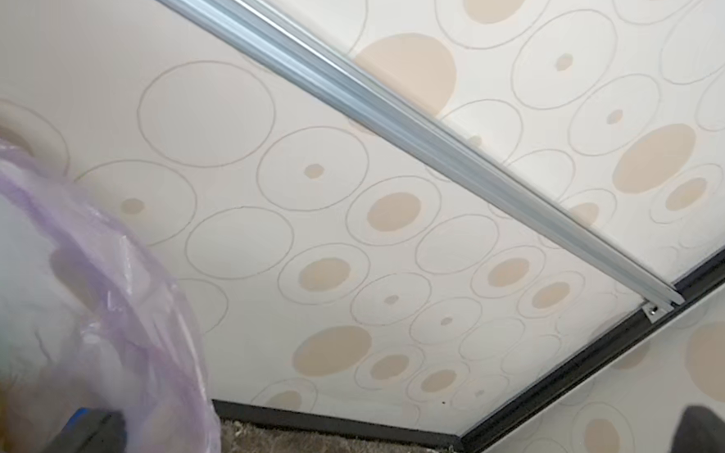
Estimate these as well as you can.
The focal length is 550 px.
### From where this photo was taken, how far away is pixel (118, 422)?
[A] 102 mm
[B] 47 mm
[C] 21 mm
A

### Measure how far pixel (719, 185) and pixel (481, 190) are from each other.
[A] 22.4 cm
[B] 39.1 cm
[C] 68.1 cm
B

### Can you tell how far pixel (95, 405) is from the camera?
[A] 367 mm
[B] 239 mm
A

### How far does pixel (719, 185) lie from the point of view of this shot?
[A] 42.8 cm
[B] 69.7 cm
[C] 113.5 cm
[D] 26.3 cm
B

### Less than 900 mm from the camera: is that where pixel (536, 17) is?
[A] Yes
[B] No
A

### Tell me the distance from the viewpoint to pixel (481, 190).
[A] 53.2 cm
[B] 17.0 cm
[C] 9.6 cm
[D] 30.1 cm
A

